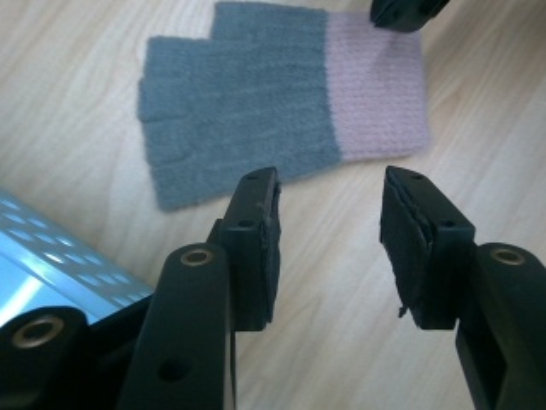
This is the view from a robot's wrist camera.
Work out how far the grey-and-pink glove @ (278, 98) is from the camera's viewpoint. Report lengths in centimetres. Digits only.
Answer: 20.5
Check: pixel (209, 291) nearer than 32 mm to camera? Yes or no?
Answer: no
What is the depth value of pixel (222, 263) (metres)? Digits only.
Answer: 0.075
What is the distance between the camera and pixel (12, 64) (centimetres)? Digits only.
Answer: 20.8
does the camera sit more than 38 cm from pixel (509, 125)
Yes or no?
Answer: no
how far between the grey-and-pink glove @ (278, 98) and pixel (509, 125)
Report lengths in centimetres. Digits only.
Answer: 13.8
